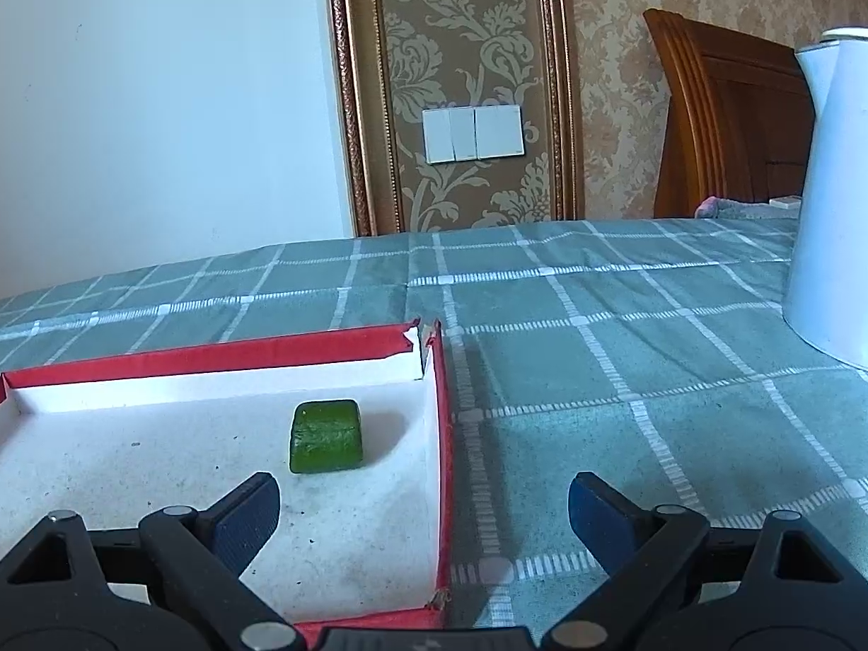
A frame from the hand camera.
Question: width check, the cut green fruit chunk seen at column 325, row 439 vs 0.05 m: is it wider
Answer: no

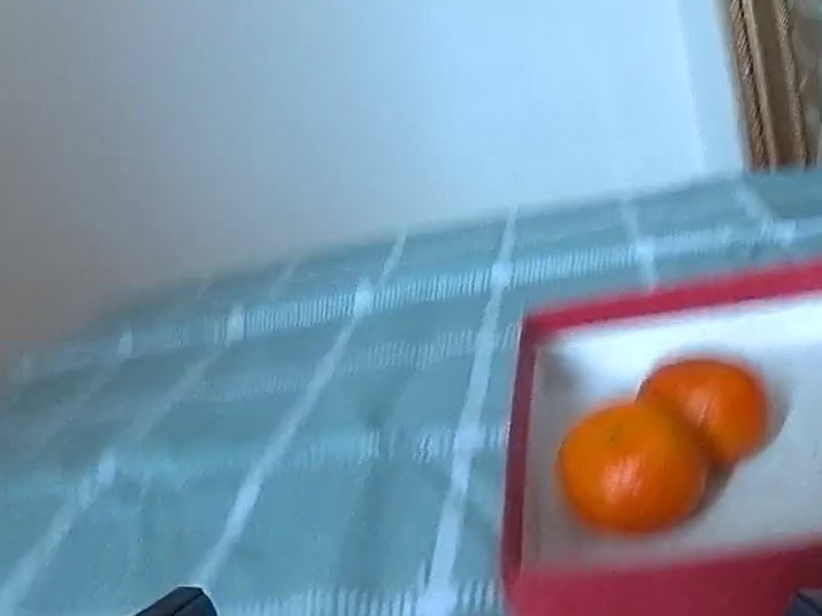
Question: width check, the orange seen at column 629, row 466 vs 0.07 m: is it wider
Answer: no

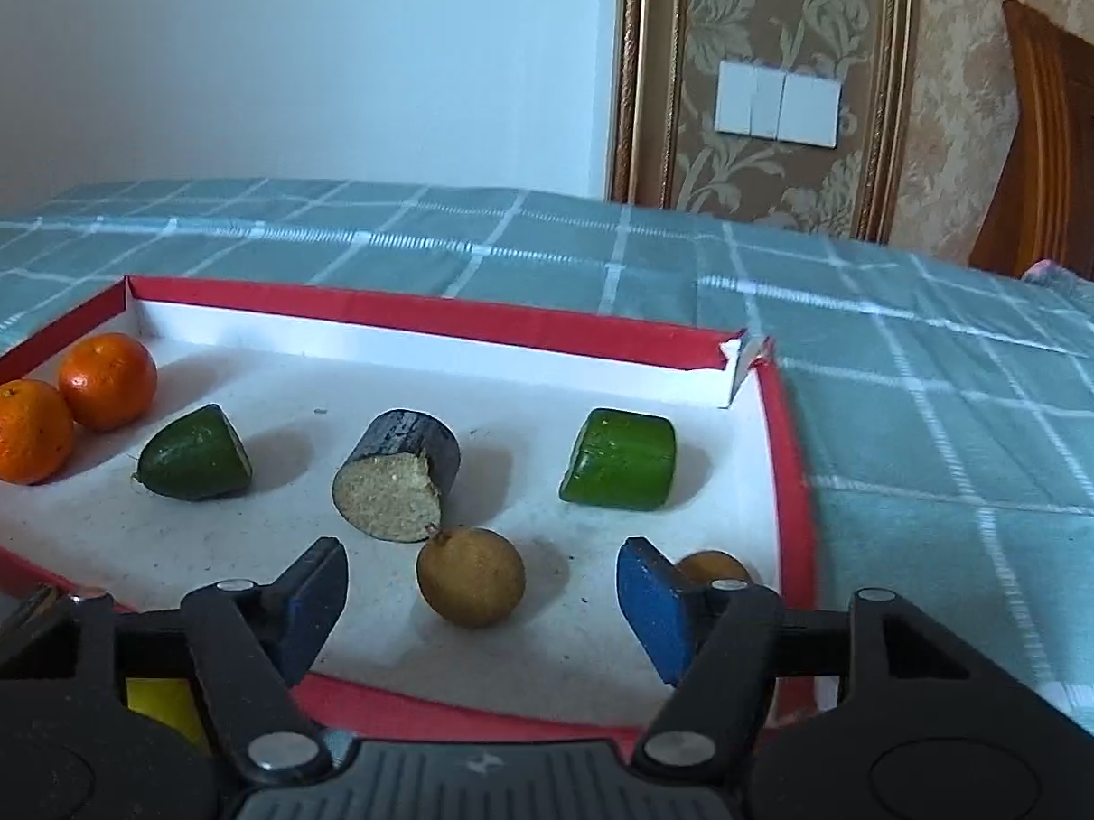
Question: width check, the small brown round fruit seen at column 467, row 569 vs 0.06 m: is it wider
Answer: no

